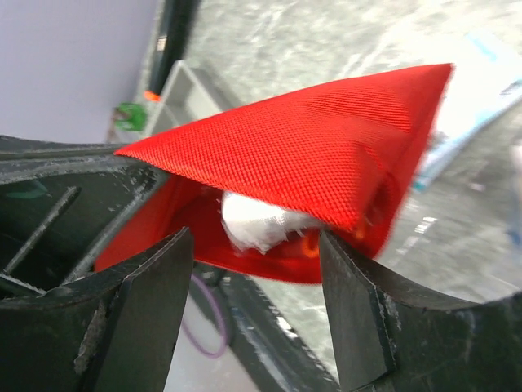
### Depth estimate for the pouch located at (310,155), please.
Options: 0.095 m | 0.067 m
0.095 m

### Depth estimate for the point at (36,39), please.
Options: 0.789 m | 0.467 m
0.467 m

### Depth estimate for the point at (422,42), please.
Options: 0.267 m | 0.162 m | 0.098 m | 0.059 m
0.267 m

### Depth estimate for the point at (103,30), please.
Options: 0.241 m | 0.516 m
0.516 m

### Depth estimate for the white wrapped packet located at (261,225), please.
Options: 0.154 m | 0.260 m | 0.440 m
0.154 m

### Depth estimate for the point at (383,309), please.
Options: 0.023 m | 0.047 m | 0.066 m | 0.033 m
0.066 m

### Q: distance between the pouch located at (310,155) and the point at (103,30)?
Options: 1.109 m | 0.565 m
0.565 m

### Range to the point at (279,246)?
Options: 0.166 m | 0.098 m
0.166 m

